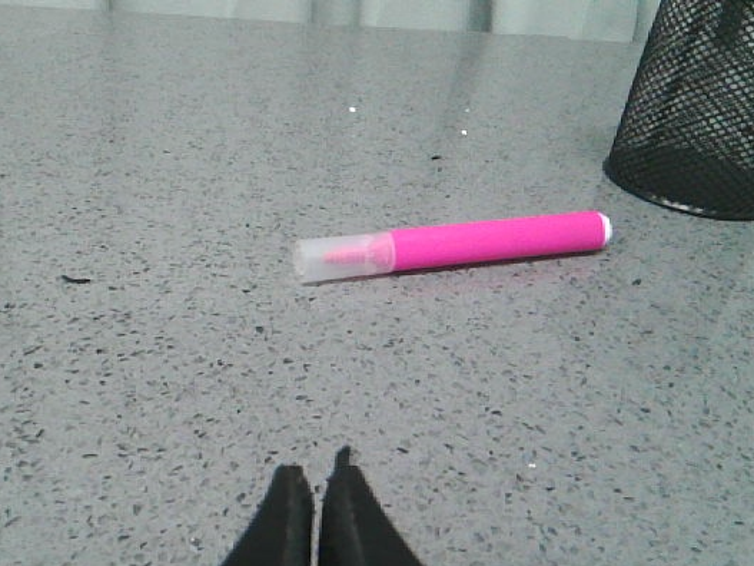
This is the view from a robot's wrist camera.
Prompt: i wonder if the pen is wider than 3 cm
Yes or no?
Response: no

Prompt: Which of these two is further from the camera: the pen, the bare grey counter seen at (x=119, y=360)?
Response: pen

